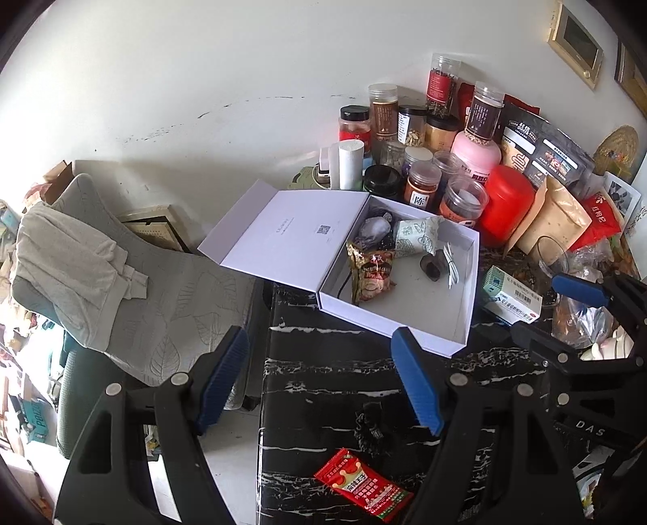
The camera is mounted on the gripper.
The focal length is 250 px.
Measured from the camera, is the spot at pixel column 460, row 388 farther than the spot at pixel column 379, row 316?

nope

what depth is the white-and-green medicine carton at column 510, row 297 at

approximately 342 mm

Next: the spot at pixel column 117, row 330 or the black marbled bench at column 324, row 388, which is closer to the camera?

the black marbled bench at column 324, row 388

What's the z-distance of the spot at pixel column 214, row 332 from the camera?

approximately 762 mm

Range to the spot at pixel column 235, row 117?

approximately 550 mm

